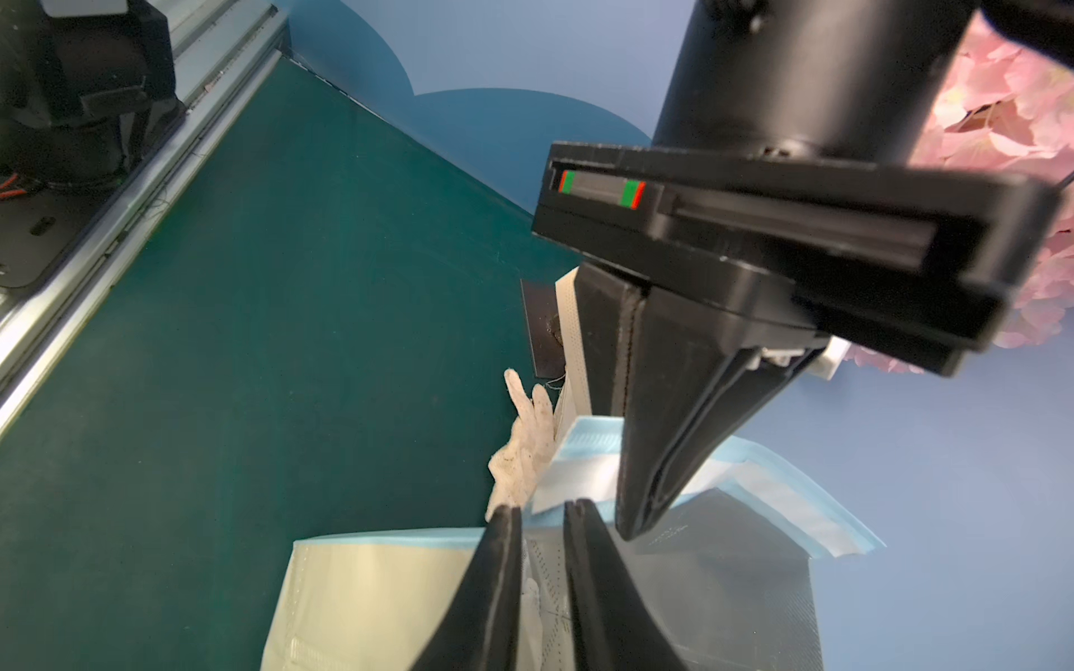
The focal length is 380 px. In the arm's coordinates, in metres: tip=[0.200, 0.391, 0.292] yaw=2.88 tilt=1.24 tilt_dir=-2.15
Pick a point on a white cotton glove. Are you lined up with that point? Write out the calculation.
White cotton glove: pixel (520, 459)
Going straight down, the gripper lands at: (274, 590)
Offset right in the picture: about 0.201 m
Offset up in the picture: about 0.124 m
Picture right, in the arm's axes = (cos(yaw), sin(yaw)) = (cos(2.88), sin(2.88)) = (-0.966, 0.259)
Picture up, in the arm's axes = (-sin(yaw), cos(yaw)) = (-0.259, -0.966)
Move = offset right * picture right + offset up * picture up = 0.201 * (-0.966, 0.259) + 0.124 * (-0.259, -0.966) = (-0.226, -0.068) m
Goal = tip + move = (0.200, 0.391) + (-0.226, -0.068) = (-0.026, 0.323) m
Distance to move = sqrt((-0.226)^2 + (-0.068)^2) = 0.236 m
Lined up (within 0.02 m)? 0.236 >= 0.02, so no
